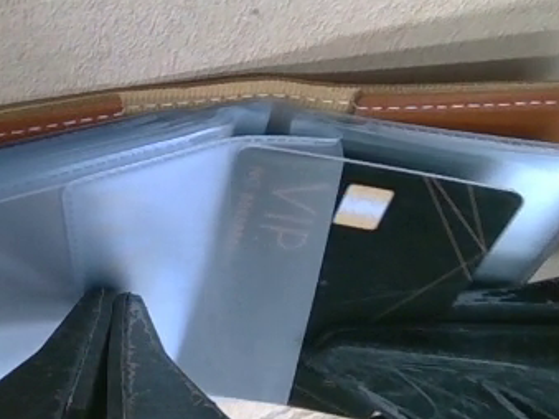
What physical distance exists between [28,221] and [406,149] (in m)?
0.072

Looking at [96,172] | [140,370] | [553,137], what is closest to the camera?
[140,370]

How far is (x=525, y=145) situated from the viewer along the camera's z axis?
0.142 m

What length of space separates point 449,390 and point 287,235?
0.052 meters

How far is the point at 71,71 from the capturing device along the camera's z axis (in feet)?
0.373

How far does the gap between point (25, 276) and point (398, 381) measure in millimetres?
88

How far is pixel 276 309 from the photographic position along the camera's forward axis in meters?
0.162

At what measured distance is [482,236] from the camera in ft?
0.503

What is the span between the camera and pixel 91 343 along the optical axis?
0.350ft

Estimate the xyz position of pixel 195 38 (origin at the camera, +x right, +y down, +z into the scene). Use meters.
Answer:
(-0.014, -0.029, 0.119)

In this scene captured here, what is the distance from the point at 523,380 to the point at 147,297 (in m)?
0.079

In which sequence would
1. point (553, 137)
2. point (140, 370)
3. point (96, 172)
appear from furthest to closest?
point (553, 137) > point (96, 172) > point (140, 370)

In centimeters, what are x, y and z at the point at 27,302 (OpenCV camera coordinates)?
(-5.1, 1.9, 13.9)

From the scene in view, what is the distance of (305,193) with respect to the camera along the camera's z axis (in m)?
0.142

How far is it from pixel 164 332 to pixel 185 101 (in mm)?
59

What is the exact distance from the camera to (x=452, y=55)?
0.490 feet

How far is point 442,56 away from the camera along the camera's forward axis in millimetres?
148

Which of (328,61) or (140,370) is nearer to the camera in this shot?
(140,370)

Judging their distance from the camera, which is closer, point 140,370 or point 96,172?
point 140,370

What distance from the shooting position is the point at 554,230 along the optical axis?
0.155m

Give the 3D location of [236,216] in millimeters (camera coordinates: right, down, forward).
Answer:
(-9, 1, 143)

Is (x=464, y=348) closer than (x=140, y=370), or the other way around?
(x=140, y=370)

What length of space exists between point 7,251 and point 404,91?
0.080 m
